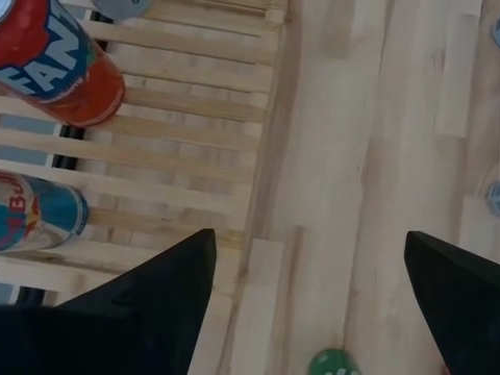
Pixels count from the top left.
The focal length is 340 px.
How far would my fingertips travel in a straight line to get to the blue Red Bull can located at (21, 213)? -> Something like 19.1 centimeters.
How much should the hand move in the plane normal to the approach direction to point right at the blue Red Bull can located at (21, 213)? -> Move the gripper 17.0 centimeters to the left and 2.5 centimeters down.
